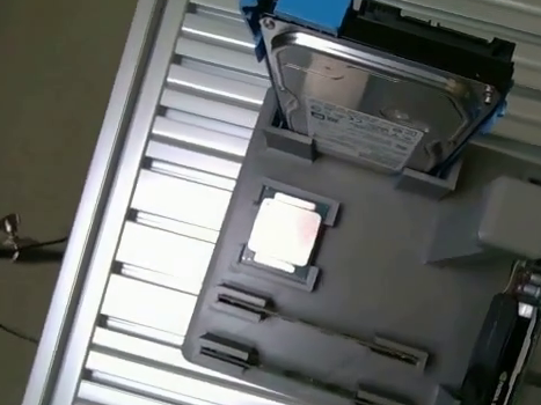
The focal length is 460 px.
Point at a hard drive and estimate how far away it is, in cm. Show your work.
Position in the image: (389, 90)
Edge pixels: (256, 40), (490, 124)
Span in the image = √((490 - 256)² + (124 - 40)²) = 249 px
True span ≈ 10.8 cm
Depth = focal length × true span / span in the image = 460 × 10.8 / 249 = 20.0 cm
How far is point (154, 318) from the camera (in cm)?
32.7
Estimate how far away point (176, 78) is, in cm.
33.6
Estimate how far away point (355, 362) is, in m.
0.32
